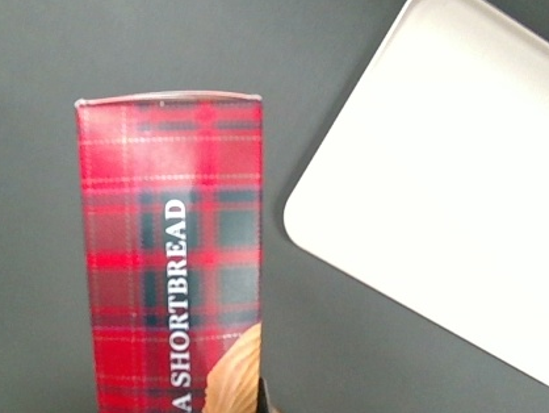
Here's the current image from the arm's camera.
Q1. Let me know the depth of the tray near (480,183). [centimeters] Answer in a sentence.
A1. Measured from the camera, the tray near (480,183) is 50.7 centimetres away.

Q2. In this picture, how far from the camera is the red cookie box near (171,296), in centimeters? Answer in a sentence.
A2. In this image, the depth of the red cookie box near (171,296) is roughly 11.1 centimetres.

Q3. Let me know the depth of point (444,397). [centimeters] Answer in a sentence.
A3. The z-distance from the camera to point (444,397) is 54.1 centimetres.

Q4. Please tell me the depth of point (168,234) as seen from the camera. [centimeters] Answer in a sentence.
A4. Point (168,234) has a depth from the camera of 11.0 centimetres.

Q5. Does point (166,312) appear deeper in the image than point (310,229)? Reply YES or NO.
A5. NO

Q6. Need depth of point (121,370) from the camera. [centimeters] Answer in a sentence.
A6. The picture puts point (121,370) at a depth of 11.3 centimetres.

